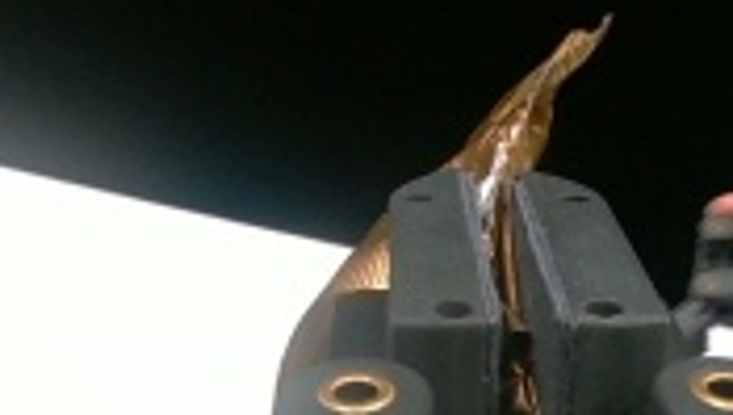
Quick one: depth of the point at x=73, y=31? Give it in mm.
1199 millimeters

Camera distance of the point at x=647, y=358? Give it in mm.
80 millimeters

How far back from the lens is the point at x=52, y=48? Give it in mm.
1220 millimeters

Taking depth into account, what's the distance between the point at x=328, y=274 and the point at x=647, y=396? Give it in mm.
359 millimeters

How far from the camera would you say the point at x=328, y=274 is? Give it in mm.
437 millimeters

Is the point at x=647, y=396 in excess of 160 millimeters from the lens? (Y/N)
N

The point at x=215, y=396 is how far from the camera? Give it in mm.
351 millimeters

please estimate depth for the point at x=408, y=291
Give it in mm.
88 millimeters

